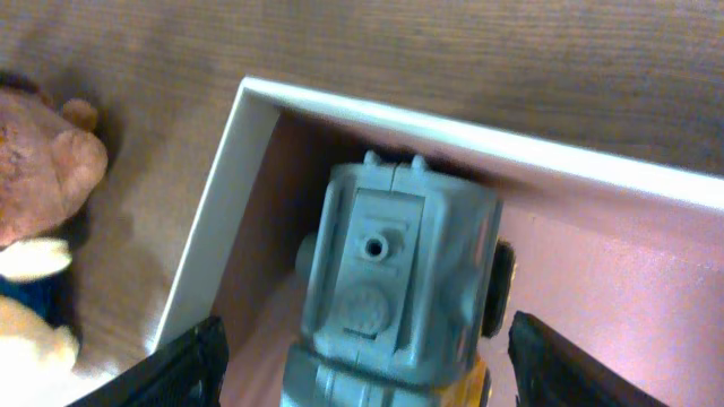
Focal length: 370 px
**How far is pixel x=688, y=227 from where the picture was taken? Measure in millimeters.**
77 mm

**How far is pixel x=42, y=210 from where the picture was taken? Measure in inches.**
7.9 in

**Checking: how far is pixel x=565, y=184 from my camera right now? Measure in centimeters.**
7.3 cm

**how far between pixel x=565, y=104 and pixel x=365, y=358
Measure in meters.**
0.126 m

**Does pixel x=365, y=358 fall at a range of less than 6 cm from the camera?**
No

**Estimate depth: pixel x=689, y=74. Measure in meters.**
0.131 m

